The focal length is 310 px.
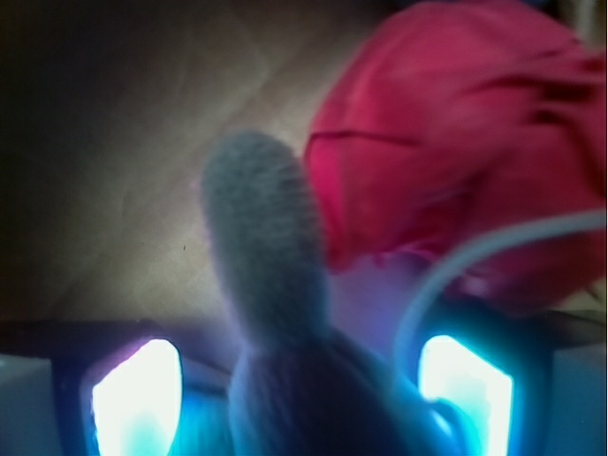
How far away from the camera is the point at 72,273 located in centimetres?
7.3

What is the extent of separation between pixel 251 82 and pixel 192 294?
0.179ft

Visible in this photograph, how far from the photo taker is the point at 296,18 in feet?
0.236

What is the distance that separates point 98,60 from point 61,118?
0.015m

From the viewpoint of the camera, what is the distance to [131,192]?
0.073m

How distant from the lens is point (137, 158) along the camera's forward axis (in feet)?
0.234

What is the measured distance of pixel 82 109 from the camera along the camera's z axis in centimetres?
6.4

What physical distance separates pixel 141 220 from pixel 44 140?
27mm

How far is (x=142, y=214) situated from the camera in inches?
2.97

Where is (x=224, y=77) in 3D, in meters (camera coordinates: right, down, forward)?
(-0.015, -0.036, 0.072)

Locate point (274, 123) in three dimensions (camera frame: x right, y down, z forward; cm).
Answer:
(-0.4, -2.7, 7.6)

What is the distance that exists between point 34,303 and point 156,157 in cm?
4.5

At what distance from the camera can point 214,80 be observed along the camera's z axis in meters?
0.072

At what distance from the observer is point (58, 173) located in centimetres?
6.5

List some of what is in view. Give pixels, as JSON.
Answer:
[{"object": "gray animal", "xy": [270, 322]}]
